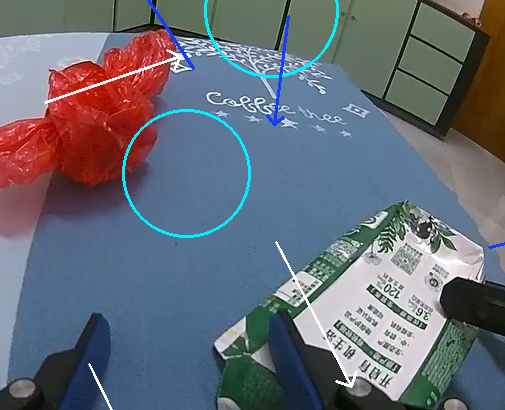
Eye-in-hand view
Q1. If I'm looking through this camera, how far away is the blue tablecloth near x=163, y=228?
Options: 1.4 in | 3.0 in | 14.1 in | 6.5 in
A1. 6.5 in

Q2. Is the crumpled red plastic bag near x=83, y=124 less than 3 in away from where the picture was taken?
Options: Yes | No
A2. No

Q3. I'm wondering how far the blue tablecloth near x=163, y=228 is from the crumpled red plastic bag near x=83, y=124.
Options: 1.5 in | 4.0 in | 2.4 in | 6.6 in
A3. 2.4 in

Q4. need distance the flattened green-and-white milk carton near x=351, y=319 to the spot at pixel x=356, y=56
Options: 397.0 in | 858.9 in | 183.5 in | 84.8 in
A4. 84.8 in

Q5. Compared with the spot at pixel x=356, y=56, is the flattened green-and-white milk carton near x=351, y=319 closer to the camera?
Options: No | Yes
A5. Yes

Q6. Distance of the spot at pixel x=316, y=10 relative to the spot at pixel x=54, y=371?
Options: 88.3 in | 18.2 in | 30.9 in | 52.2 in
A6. 88.3 in

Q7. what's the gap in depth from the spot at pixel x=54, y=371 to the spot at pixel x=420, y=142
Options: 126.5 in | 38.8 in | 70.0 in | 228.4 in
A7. 70.0 in

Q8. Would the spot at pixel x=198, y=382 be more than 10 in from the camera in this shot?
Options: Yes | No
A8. No

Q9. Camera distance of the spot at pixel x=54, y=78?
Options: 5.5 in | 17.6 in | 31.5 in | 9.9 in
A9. 5.5 in

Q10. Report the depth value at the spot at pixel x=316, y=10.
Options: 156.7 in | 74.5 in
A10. 74.5 in

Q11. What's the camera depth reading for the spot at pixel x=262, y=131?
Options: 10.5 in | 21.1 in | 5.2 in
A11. 10.5 in

